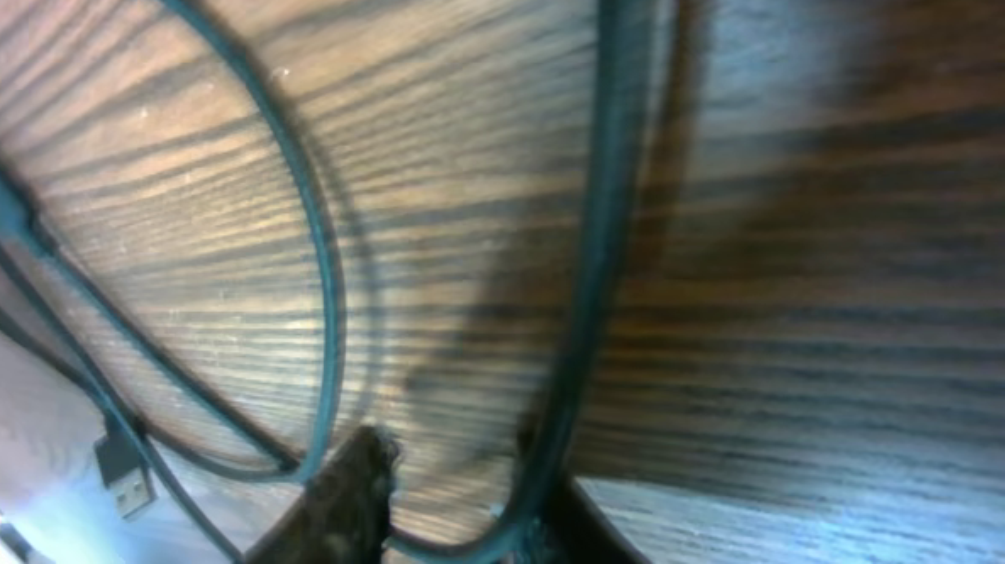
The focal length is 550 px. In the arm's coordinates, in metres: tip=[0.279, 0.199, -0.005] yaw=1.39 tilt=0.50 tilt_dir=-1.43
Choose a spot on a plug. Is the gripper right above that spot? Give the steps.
Plug: at (126, 478)
Where the gripper would land: (476, 426)
Gap right in the image ≈ -0.150 m
Gap up in the image ≈ -0.111 m
Image right, in the arm's axes = (cos(yaw), sin(yaw)) = (cos(1.39), sin(1.39)) = (0.180, 0.984)
Image up, in the arm's axes = (-sin(yaw), cos(yaw)) = (-0.984, 0.180)
Move = gap right * image right + gap up * image up = -0.150 * (0.180, 0.984) + (-0.111) * (-0.984, 0.180) = (0.082, -0.168) m
Goal = tip + move = (0.279, 0.199) + (0.082, -0.168) = (0.361, 0.031) m
Length of the move = sqrt(0.082^2 + (-0.168)^2) = 0.187 m
Lined up (within 0.02 m)? 0.187 >= 0.02, so no
